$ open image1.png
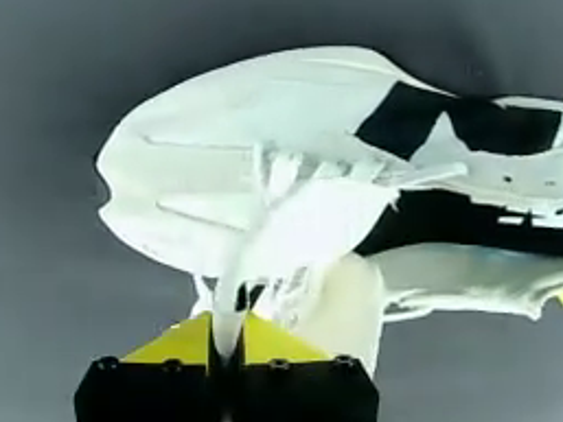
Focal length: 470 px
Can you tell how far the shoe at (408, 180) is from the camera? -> about 16.0 centimetres
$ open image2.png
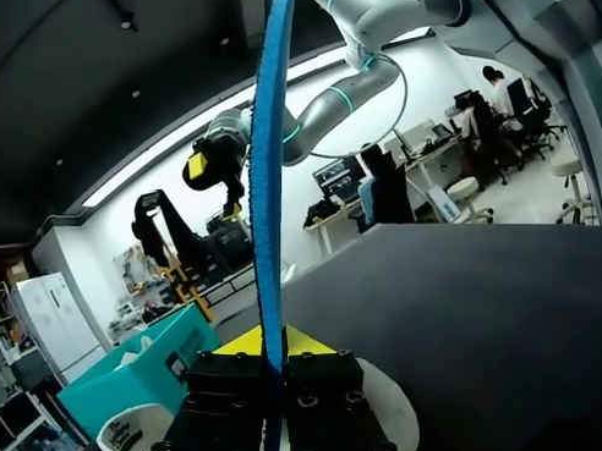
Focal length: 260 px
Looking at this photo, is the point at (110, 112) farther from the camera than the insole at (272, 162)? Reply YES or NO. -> YES
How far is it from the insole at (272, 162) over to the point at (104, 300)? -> about 389.0 centimetres
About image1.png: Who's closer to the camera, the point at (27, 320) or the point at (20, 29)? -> the point at (20, 29)
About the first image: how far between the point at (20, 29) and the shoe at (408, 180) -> about 20.5 centimetres
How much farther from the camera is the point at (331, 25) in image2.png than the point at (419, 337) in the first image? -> 258.7 centimetres
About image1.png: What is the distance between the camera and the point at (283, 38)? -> about 21.6 centimetres
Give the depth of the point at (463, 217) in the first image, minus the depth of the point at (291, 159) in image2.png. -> -41.5 centimetres
